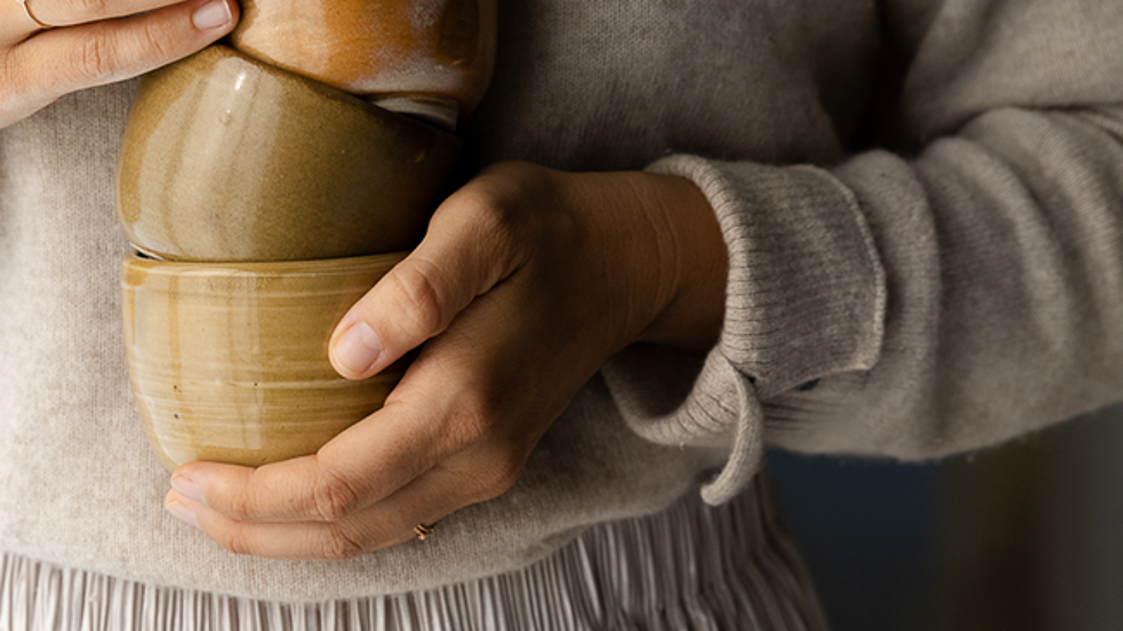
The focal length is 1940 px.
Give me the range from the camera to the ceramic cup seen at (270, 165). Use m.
Roughly 0.478 m.
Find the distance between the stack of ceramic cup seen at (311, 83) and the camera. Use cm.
The depth is 47.9 cm.
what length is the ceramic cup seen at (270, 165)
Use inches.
Looks like 3.2 in.
